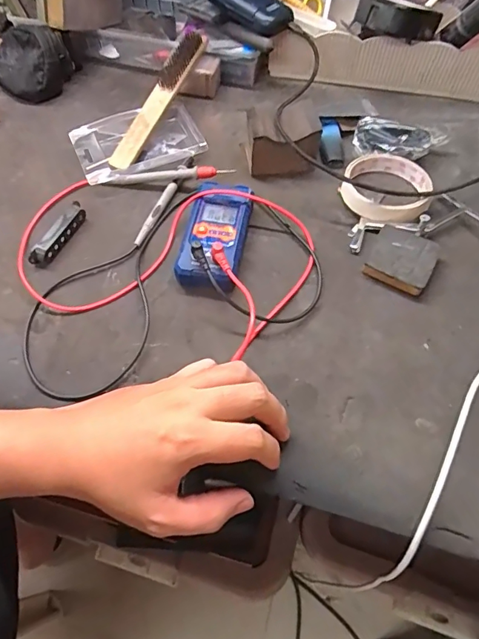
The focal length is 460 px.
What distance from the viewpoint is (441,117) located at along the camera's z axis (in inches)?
22.00

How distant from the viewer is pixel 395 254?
0.44 m

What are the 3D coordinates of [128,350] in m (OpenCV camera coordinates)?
(-0.098, 0.026, 0.400)

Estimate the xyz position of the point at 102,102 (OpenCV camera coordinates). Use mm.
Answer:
(-174, -275, 559)

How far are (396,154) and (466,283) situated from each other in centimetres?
15.9

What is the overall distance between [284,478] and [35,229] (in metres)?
0.33

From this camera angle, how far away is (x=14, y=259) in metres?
0.45

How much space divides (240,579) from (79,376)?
0.42m

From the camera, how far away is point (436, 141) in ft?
1.64

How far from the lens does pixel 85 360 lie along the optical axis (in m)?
0.40

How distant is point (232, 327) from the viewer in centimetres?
41.4

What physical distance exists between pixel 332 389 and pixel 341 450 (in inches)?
1.92

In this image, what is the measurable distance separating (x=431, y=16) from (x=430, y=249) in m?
0.27

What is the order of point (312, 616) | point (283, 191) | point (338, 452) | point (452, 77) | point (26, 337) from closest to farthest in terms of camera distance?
point (338, 452)
point (26, 337)
point (283, 191)
point (452, 77)
point (312, 616)

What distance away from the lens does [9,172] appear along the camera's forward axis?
0.50 metres

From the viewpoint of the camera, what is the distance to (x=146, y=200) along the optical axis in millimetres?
477

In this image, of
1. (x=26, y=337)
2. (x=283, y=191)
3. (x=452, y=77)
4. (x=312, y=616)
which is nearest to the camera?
(x=26, y=337)

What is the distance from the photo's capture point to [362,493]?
0.35m

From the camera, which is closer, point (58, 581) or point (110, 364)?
point (110, 364)

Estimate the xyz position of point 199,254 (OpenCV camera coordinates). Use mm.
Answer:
(-36, -59, 406)

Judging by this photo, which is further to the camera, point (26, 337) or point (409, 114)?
point (409, 114)

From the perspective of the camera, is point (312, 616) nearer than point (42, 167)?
No

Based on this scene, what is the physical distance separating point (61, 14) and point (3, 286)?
334 millimetres
